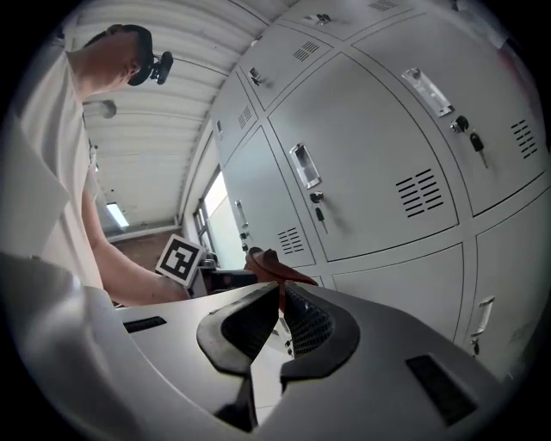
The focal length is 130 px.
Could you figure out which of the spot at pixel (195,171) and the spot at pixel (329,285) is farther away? Comparing the spot at pixel (329,285) and the spot at pixel (195,171), the more distant object is the spot at pixel (195,171).
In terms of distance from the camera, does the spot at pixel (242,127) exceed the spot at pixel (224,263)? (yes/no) no
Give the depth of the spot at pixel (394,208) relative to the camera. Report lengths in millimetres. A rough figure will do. The spot at pixel (394,208) is at a depth of 171mm.
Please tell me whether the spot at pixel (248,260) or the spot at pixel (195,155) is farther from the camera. Comparing how far the spot at pixel (248,260) and the spot at pixel (195,155) are from the camera, the farther is the spot at pixel (195,155).
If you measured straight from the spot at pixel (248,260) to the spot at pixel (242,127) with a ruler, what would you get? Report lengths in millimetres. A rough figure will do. The 3D distance between the spot at pixel (248,260) and the spot at pixel (242,127) comes to 445mm.
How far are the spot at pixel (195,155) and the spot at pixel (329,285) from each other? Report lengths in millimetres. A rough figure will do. The straight-line distance between the spot at pixel (195,155) and the spot at pixel (329,285) is 2452mm.
